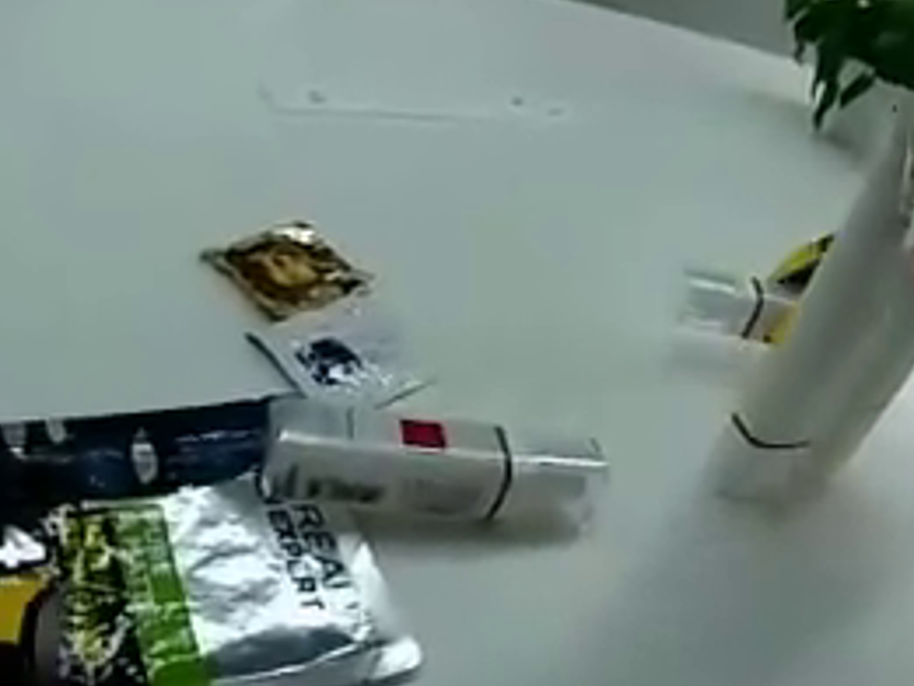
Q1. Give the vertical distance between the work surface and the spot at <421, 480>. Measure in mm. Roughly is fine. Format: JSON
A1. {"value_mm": 24}

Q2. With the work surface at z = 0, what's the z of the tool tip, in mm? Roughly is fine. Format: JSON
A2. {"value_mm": 107}

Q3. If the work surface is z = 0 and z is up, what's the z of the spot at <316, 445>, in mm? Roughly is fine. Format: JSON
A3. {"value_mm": 31}

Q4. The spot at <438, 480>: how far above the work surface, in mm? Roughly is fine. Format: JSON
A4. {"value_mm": 24}

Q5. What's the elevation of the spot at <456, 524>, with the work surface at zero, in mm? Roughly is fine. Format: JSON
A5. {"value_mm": 0}

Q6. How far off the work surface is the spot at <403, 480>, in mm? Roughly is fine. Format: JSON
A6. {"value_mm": 23}

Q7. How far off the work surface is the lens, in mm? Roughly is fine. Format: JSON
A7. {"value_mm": 210}

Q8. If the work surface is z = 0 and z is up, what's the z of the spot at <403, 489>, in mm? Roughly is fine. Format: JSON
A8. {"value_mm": 20}

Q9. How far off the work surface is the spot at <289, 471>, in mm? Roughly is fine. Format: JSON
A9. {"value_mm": 23}

